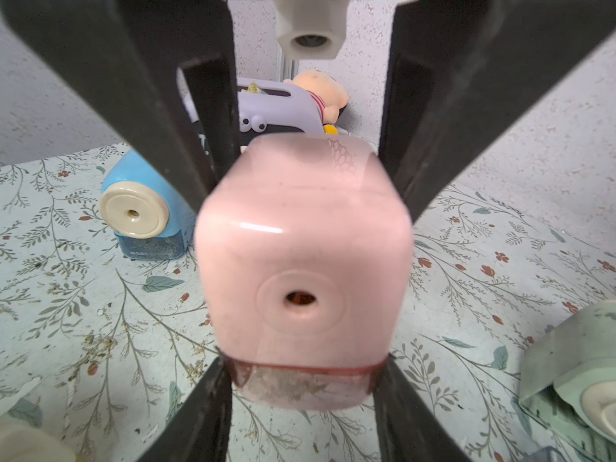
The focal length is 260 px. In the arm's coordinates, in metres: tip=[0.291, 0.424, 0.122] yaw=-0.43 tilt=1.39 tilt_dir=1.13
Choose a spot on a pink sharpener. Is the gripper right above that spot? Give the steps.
Pink sharpener: pixel (303, 260)
Going straight down, the gripper lands at: (304, 374)
Gap right in the picture ≈ -0.005 m
Gap up in the picture ≈ -0.007 m, ignoring height (the point only appears above the landing spot because of the viewpoint)
Picture right, in the arm's axes = (cos(yaw), sin(yaw)) = (cos(-0.43), sin(-0.43)) = (0.909, -0.417)
Picture up, in the arm's axes = (-sin(yaw), cos(yaw)) = (0.417, 0.909)
Move = gap right × picture right + gap up × picture up = -0.005 × (0.909, -0.417) + (-0.007) × (0.417, 0.909) = (-0.007, -0.004) m
Goal = tip + move = (0.291, 0.424) + (-0.007, -0.004) = (0.284, 0.420) m
Distance to move = √((-0.007)² + (-0.004)²) = 0.008 m
Lined up (within 0.02 m)? 0.008 < 0.02, so yes
